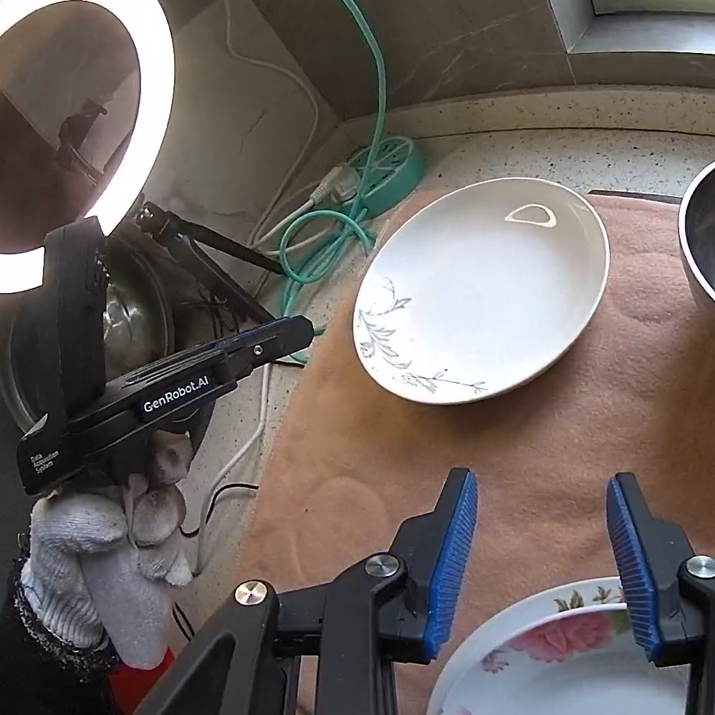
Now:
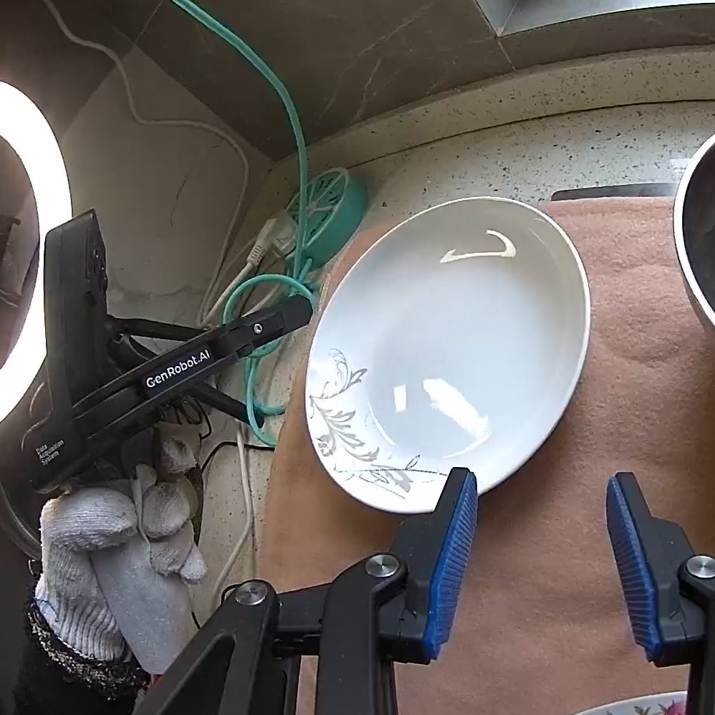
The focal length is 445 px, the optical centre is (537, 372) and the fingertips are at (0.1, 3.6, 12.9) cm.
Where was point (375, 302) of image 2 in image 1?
[425, 248]
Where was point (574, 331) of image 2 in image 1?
[591, 290]
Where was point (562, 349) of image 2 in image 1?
[579, 301]
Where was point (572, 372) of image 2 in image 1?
[583, 319]
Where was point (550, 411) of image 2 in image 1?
[563, 340]
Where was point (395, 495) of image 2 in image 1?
[422, 393]
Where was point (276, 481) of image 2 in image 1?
[305, 384]
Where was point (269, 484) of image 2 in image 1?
[295, 389]
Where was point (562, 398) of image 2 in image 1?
[572, 336]
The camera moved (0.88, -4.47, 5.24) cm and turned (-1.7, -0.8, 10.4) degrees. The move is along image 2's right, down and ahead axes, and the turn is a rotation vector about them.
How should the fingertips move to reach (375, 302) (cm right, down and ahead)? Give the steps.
Match in image 1: (425, 248)
Lens distortion: too large to triangulate
Depth by eye ≈ 27.1 cm
Right of the camera ≈ -10.5 cm
Down from the camera ≈ -4.5 cm
Offset = (right, down, depth) − fingertips = (-10.5, -4.5, 27.1) − (0.1, 3.6, 12.9) = (-10.6, -8.1, 14.2) cm
Would closing now pinch that exact spot? no
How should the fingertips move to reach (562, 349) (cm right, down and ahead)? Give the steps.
Match in image 1: (579, 301)
Lens distortion: small
With the camera's turn undone = (579, 301) rotated by (1.7, 0.8, -10.4) degrees = (571, 280)
Disparity in y = 280 − 349 = -69 px
Pixels from centre = 280 − 372 = -92 px
Depth = (focal length × move down − pixels from centre × move ahead) / disparity = (445 × (-4.47) − (-92) × 5.24) / (-69) = (-1989.15 − (-482.08)) / (-69) = -1507.07 / (-69) = 21.8 cm
Right of the camera = (x − centre x) × depth / focal length = (562 − 537) × 21.8 / 445 = 1.2 cm
Down from the camera = (y − centre y) × depth / focal length = (349 − 372) × 21.8 / 445 = -1.1 cm
Offset = (right, down, depth) − fingertips = (1.2, -1.1, 21.8) − (0.1, 3.6, 12.9) = (1.1, -4.7, 8.9) cm
Would closing now pinch that exact spot? no
